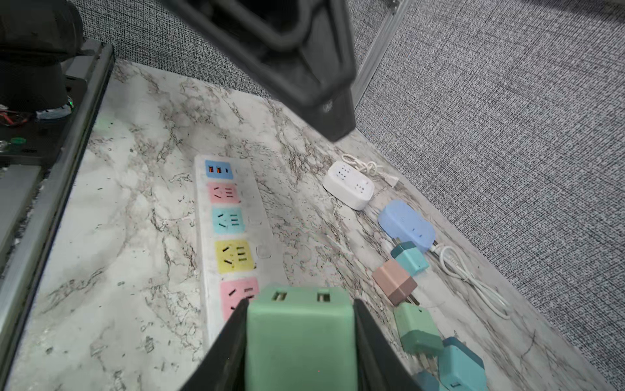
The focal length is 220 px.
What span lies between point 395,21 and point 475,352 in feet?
2.790

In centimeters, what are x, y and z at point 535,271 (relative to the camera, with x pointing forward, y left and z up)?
(46.7, -49.6, -16.8)

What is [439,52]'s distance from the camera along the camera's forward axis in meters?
0.633

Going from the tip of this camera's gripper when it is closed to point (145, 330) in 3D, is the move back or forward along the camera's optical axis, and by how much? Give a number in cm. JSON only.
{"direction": "forward", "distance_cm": 7.9}

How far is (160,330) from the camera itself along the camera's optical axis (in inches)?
6.98

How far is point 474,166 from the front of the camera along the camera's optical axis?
0.563m

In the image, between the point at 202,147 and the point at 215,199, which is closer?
the point at 215,199

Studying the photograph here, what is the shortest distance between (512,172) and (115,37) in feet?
3.146

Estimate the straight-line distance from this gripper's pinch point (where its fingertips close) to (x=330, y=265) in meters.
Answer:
0.214

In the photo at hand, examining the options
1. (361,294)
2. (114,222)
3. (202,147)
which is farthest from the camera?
(202,147)

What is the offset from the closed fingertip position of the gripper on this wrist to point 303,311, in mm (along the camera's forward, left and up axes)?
(-16, -1, 9)

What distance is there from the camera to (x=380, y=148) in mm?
784

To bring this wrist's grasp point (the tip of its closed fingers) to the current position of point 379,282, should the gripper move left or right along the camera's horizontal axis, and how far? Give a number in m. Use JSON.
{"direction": "right", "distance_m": 0.107}

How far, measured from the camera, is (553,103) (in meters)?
0.454

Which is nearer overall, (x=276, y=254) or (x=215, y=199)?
(x=276, y=254)

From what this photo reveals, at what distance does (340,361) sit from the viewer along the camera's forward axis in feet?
0.243

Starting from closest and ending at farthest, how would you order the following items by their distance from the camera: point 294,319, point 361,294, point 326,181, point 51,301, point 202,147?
point 294,319 → point 51,301 → point 361,294 → point 202,147 → point 326,181

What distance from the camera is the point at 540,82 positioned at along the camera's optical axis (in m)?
0.467

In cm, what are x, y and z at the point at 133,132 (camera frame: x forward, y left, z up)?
(33.0, 25.5, 7.8)

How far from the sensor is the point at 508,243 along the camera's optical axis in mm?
502

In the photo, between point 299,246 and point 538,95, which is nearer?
point 299,246

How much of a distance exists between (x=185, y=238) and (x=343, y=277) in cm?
20.0

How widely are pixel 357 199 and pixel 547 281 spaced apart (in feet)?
1.434

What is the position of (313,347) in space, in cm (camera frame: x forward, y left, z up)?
(7.6, -0.4, -5.2)

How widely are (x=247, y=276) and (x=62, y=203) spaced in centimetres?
19.7

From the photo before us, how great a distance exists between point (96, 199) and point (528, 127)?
2.543 ft

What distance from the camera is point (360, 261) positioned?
328 mm
